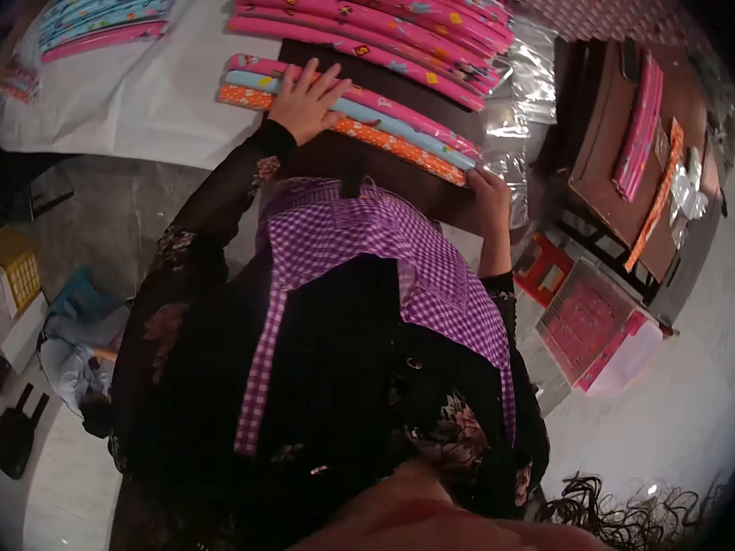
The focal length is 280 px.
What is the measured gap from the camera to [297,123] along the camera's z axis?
1.244 ft

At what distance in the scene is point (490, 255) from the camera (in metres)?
0.457

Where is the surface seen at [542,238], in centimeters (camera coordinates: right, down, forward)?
(108.6, -22.6, 148.7)

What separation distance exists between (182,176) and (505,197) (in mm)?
1331

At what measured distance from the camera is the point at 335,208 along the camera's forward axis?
0.217m

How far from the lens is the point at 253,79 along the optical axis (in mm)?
347

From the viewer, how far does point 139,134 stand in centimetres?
35.3

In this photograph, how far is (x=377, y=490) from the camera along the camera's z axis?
0.395 feet

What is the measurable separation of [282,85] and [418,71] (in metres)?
0.224

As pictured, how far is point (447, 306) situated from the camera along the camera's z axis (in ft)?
0.773

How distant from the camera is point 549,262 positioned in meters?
1.560

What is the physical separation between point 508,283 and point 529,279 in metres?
1.366

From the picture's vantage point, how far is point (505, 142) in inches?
18.84

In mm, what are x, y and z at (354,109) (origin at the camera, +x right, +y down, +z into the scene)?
(-18, -269, 402)

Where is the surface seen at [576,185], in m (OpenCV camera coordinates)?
(0.449, -0.189, 0.454)
